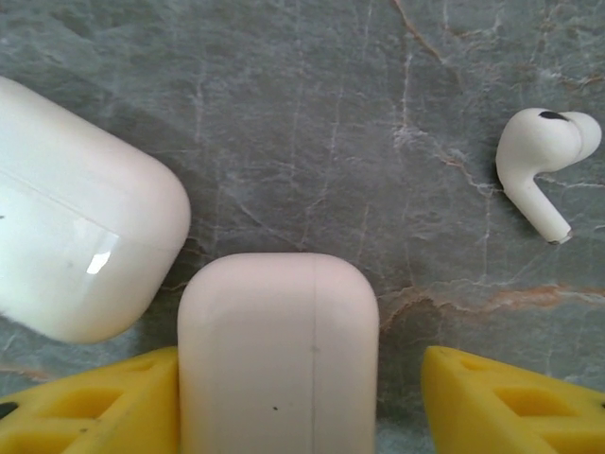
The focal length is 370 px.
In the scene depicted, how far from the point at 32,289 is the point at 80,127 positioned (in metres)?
0.04

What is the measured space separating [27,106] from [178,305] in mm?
54

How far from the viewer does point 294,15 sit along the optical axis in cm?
8.8

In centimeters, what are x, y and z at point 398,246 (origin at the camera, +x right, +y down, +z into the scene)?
(2.4, 0.6, 9.4)

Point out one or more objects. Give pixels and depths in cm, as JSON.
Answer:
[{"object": "white case", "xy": [276, 351], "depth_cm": 7.4}]

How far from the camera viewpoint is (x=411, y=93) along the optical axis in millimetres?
91

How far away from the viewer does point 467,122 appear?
9.2 cm

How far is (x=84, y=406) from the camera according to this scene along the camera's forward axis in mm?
72

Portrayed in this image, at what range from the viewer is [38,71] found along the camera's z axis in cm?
8.8

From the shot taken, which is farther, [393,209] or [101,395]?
[393,209]

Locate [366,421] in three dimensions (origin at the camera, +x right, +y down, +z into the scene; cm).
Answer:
(1.3, 4.2, 7.8)

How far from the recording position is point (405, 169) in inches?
3.65

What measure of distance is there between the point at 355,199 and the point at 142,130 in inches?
2.17

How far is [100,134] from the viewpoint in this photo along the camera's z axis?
0.255 feet

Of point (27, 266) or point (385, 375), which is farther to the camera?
point (385, 375)

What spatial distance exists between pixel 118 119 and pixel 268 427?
0.257ft

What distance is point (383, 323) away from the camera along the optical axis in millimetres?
96
